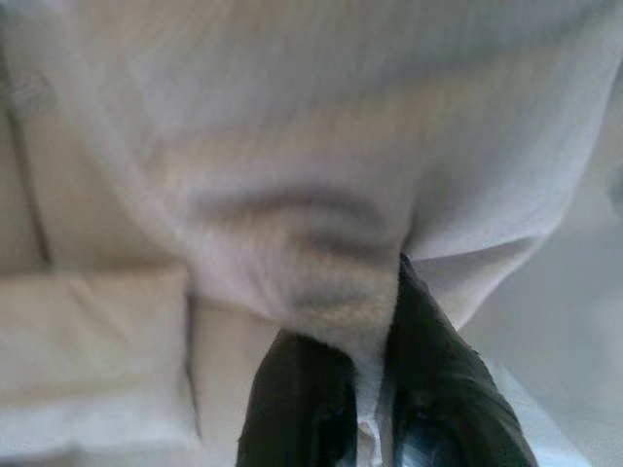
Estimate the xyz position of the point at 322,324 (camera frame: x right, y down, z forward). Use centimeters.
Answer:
(0.2, 1.3, 6.1)

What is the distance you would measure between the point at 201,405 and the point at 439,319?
2.169 feet

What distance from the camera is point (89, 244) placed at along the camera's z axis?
2.542 feet

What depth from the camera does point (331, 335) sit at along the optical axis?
0.06 m

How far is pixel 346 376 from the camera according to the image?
0.06 m

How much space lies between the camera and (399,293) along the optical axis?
0.220ft

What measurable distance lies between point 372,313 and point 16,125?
0.93 meters

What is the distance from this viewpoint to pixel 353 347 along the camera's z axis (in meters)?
0.06

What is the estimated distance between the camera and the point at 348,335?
0.200 ft

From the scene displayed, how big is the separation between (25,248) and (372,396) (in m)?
0.94

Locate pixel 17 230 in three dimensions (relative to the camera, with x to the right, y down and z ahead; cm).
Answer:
(-58.9, -1.8, 78.7)

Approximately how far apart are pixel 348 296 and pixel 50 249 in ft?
3.10

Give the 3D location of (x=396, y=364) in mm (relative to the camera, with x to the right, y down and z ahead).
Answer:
(13, 19, 59)

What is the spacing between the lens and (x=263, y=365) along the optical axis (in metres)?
0.06

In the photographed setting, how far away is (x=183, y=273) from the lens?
1.836ft

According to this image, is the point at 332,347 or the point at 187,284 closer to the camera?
the point at 332,347

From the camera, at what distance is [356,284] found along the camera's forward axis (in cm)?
6.5
